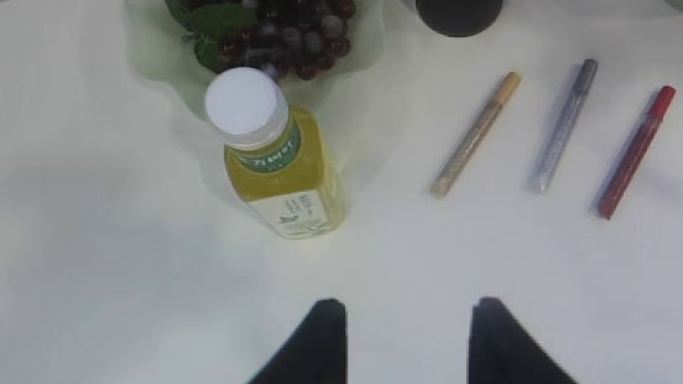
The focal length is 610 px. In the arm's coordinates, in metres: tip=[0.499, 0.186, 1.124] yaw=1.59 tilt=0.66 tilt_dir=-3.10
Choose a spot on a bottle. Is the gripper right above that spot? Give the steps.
Bottle: pixel (279, 157)
Spot straight below the gripper: (409, 359)
Offset right in the picture ≈ -0.074 m
Offset up in the picture ≈ 0.107 m
Picture right, in the arm's axes = (cos(yaw), sin(yaw)) = (cos(1.59), sin(1.59)) = (-0.019, 1.000)
Picture up, in the arm's axes = (-sin(yaw), cos(yaw)) = (-1.000, -0.019)
Move = offset right × picture right + offset up × picture up = -0.074 × (-0.019, 1.000) + 0.107 × (-1.000, -0.019) = (-0.106, -0.076) m
New position = tip + move = (0.499, 0.186) + (-0.106, -0.076) = (0.393, 0.110) m
Distance to move = √((-0.106)² + (-0.076)²) = 0.130 m
Lined up (within 0.02 m)? 0.130 ≥ 0.02, so no
